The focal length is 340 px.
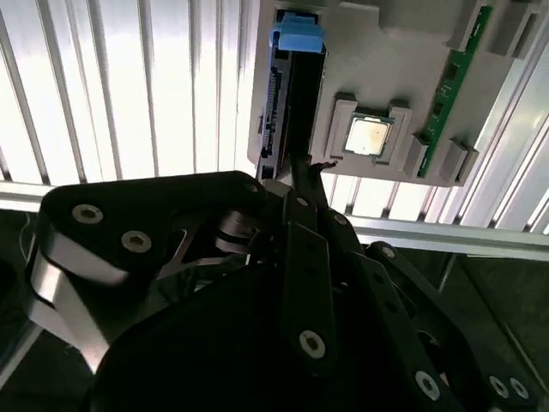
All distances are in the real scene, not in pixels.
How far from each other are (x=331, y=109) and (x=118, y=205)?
0.800ft

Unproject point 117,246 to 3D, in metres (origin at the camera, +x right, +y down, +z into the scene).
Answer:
(-0.033, 0.009, 0.071)

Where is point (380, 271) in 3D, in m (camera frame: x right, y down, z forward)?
(0.031, 0.020, 0.099)

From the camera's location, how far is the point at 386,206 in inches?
14.07

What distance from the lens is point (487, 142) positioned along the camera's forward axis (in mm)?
311

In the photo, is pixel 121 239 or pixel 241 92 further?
pixel 241 92

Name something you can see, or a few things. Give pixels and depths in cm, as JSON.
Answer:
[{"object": "green memory stick", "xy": [455, 77], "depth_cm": 25.9}, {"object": "disk", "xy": [276, 112], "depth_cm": 14.9}, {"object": "processor chip", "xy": [369, 136], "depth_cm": 29.4}]

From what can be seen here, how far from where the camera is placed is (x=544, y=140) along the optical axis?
309 millimetres

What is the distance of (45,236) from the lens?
0.233ft

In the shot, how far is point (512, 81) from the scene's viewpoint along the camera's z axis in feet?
0.923

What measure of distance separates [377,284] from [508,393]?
0.037 m

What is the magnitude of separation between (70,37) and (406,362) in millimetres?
328

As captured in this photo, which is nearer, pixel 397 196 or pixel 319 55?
pixel 319 55

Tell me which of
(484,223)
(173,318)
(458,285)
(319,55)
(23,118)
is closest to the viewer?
(173,318)

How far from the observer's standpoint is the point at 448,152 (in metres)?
0.309

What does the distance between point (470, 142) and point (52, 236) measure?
0.332m

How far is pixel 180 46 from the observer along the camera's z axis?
276mm

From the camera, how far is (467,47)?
9.76 inches
